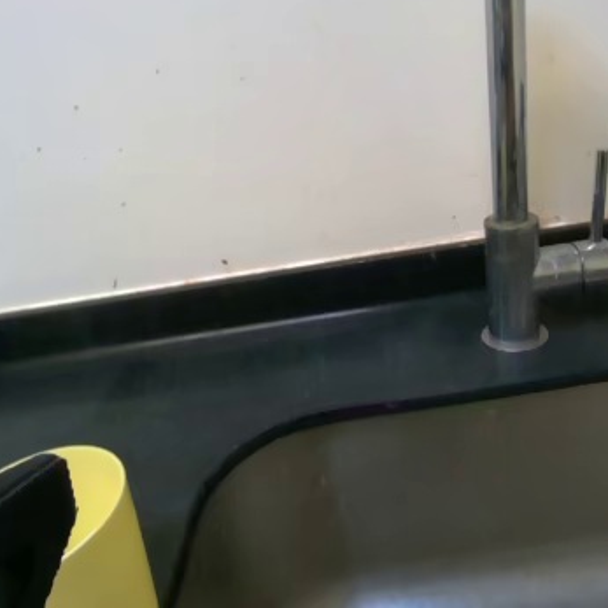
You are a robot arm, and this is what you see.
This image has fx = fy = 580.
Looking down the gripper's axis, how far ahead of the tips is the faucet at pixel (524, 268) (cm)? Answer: about 29.8 cm
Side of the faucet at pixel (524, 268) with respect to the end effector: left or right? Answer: right
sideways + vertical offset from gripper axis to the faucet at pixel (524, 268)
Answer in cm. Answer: right 11.7 cm, down 9.7 cm
